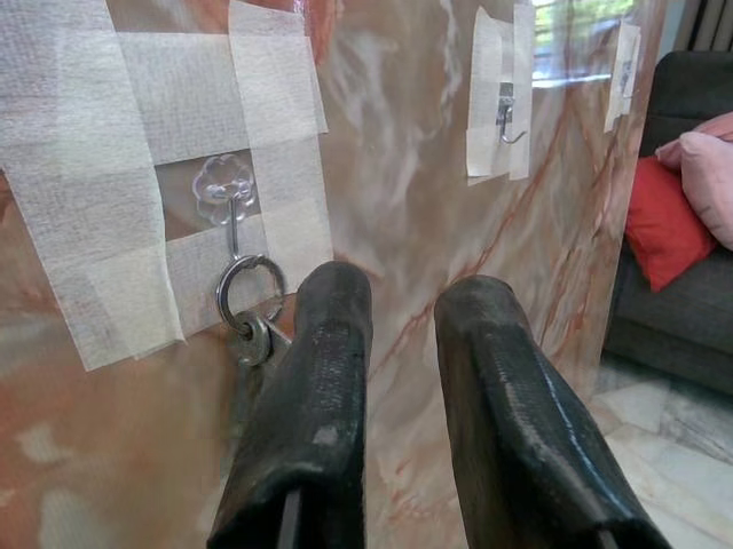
<question>Now determine: the surface at <716, 143> or the surface at <447, 220>, which is farther from the camera? Answer in a sentence.</question>
<answer>The surface at <716, 143> is further away.</answer>
<question>The surface at <332, 300> is how far from the camera? Tell me briefly.</question>
<answer>91 millimeters, roughly.</answer>
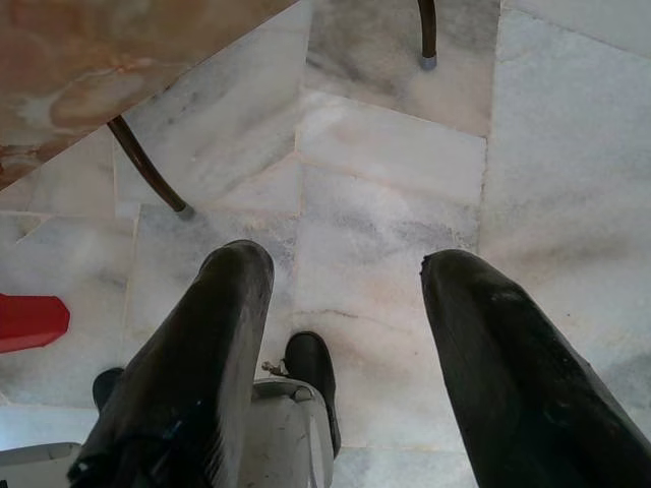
<question>Now determine: the floor @ <408, 153> or the surface at <52, 39>, which is farther from the camera? Answer in a sentence.</question>
<answer>The floor @ <408, 153> is further away.</answer>
<question>The surface at <326, 46> is how far from the camera? Tell me briefly.</question>
<answer>683 millimeters, roughly.</answer>
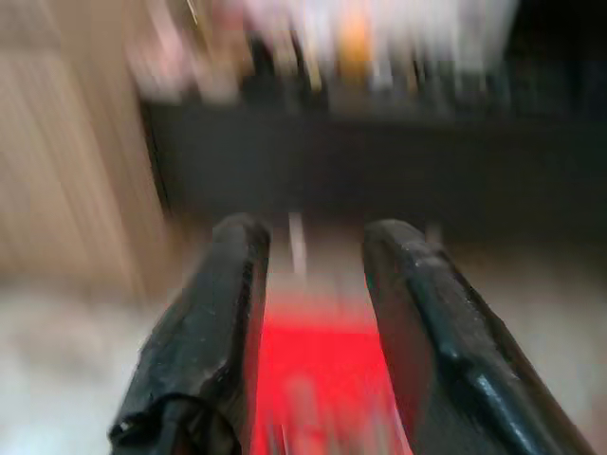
<question>Now determine: the red seat @ <303, 380> or the surface at <92, 71>, which is farther from the camera? Answer in a sentence.</question>
<answer>The surface at <92, 71> is further away.</answer>
<question>The surface at <185, 147> is how far from the camera? Tell me briefly.</question>
<answer>902 millimeters, roughly.</answer>
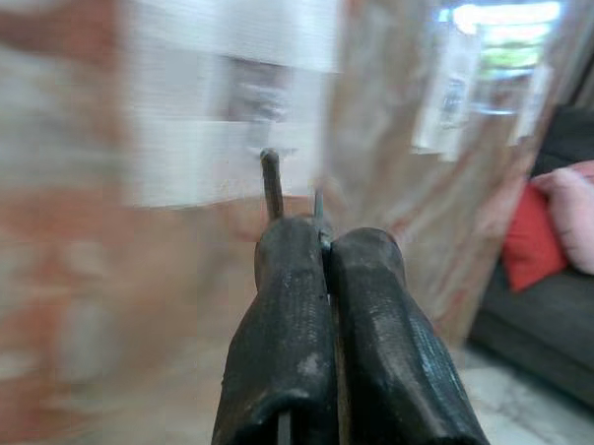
<question>Now determine: the surface at <384, 220> or the surface at <300, 306>, which is farther from the camera? Answer in a sentence.</question>
<answer>The surface at <384, 220> is further away.</answer>
<question>The surface at <120, 138> is how far from the camera? Tell me briefly.</question>
<answer>122 millimeters, roughly.</answer>
